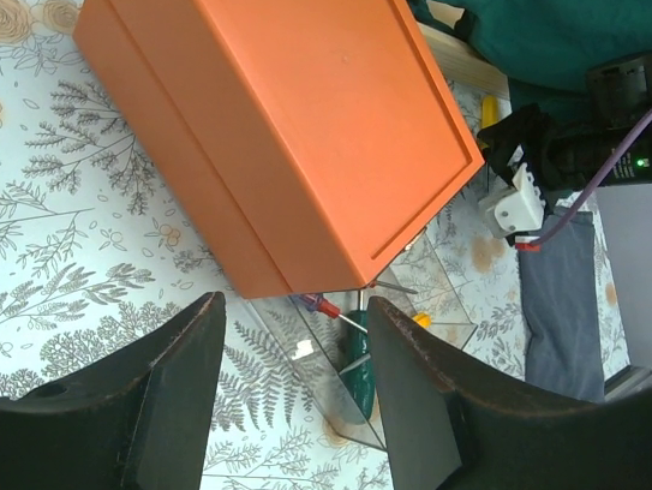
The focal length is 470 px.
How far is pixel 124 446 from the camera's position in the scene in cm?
6.5

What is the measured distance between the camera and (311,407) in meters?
0.409

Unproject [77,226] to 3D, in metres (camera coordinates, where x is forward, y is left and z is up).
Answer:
(0.312, 0.170, 0.013)

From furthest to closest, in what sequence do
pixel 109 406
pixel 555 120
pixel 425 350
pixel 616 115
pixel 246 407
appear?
pixel 555 120, pixel 616 115, pixel 246 407, pixel 425 350, pixel 109 406

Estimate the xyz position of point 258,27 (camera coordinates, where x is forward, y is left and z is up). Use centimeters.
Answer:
(25.0, 3.6, 11.7)

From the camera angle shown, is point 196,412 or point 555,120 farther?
point 555,120

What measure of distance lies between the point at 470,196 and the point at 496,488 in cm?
57.1

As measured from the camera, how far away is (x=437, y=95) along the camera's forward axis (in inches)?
13.33

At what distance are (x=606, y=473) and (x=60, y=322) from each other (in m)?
0.325

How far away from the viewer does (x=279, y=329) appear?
400 millimetres

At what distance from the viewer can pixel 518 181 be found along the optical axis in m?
0.490

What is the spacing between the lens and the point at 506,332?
0.608 metres

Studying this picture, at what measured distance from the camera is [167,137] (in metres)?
0.312

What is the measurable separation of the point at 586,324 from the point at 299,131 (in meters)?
0.630

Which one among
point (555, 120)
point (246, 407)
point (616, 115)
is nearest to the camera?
point (246, 407)

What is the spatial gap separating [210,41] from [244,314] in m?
0.217

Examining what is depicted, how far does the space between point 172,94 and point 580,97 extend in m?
0.472

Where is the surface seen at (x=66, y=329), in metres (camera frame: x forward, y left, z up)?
(0.299, 0.171, -0.056)

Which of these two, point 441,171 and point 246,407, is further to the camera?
point 246,407

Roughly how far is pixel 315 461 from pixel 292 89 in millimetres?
309

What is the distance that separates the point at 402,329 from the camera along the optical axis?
0.365 feet

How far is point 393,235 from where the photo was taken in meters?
0.291
